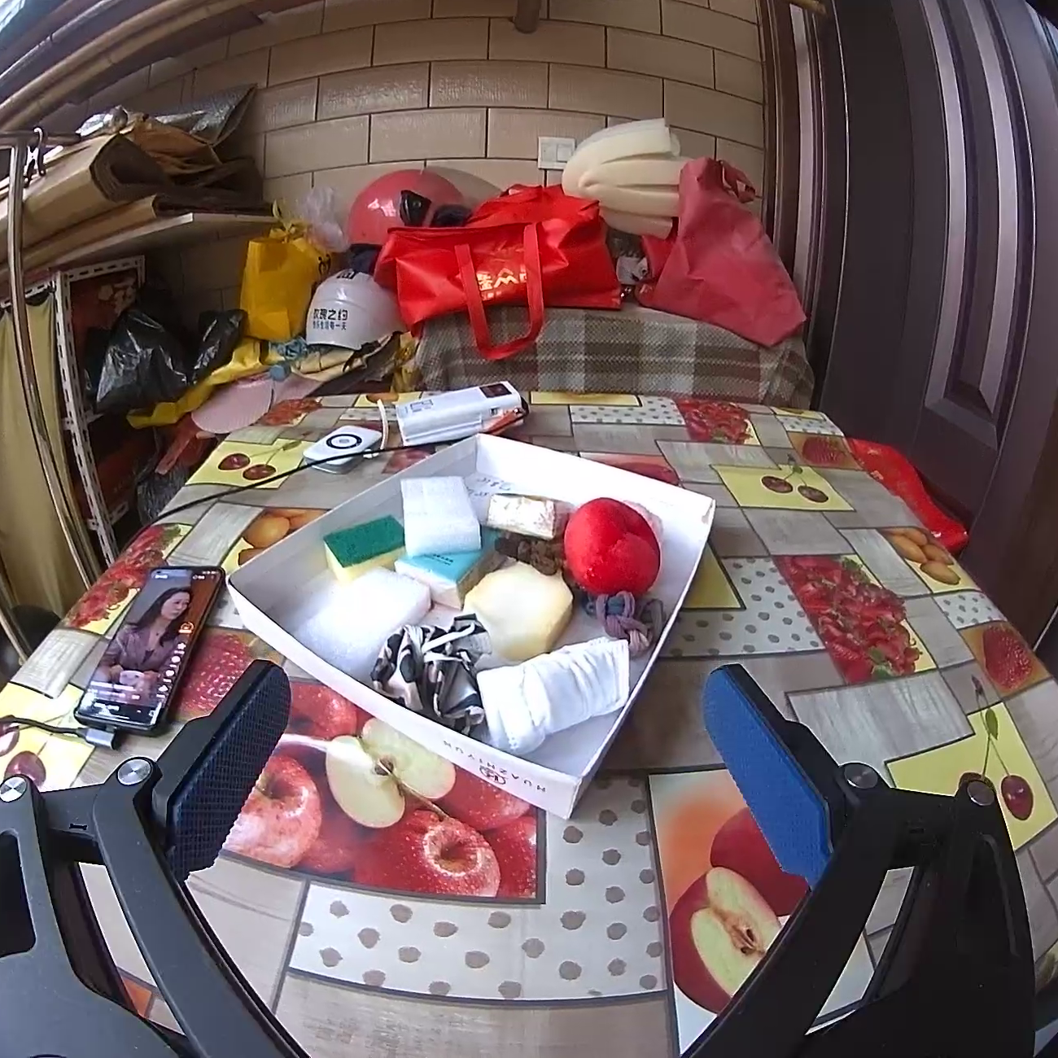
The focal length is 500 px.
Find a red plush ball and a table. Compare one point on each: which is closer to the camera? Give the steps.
Red plush ball: pixel (613, 544), depth ≈ 28.9 cm
Table: pixel (788, 522), depth ≈ 44.1 cm
Depths: 28.9 < 44.1
Closer to the camera: red plush ball
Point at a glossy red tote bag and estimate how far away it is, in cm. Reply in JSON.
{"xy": [503, 273], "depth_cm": 73.4}
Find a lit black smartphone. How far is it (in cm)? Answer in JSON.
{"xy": [149, 648], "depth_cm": 27.2}
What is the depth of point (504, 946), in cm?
15.3
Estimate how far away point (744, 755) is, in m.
0.08
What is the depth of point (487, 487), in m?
0.48
